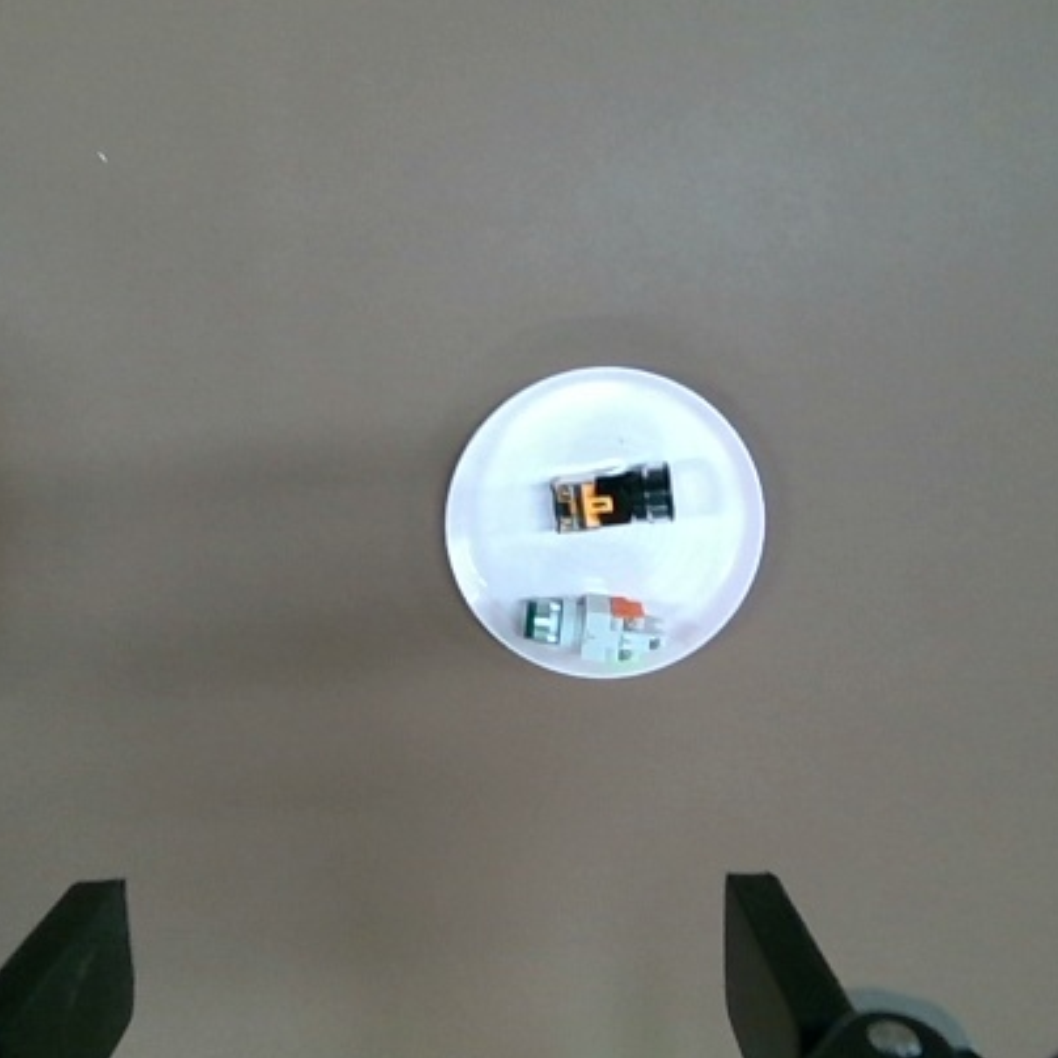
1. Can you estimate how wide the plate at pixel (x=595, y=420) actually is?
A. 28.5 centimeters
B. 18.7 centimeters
B
